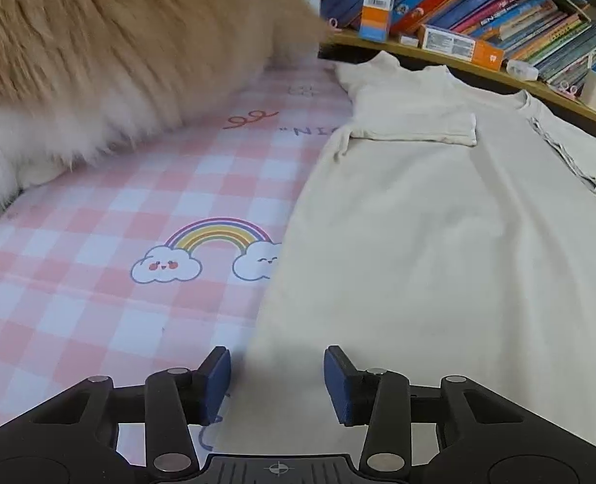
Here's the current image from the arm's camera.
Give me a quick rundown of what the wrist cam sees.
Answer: A cream garment is laid out on a pink and white checked surface printed with a smiling-cloud rainbow. Something fluffy with ginger and white fur is at the upper left, and a row of books sits on a shelf at the back. The dark gripper is open at the bottom of the frame.
How far into the scene is the pink checked sheet near (85, 273), counting from the camera? (Unit: millimetres) Just the number.
Answer: 198
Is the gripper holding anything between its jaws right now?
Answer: No, the jaws are open and not gripping anything.
camera to the spot at (359, 139) distance pls
(Unit: millimetres) Just the number.
Answer: 335
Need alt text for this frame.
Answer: An open robot gripper faces a cream garment spread on a pink checked surface, with ginger and white fur to one side and books behind.
From where this photo was taken, how far away is the fluffy ginger-and-white cat near (85, 45)? (Unit: millimetres) Just the number.
Answer: 207
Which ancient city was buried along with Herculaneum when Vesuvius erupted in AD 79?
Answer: Pompeii was buried in the same eruption.
Is the bookshelf near (499, 15) farther from the camera than the cream shirt near (450, 249), or is it the other way around?
Answer: bookshelf
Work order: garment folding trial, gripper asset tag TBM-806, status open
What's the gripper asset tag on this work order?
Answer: TBM-806
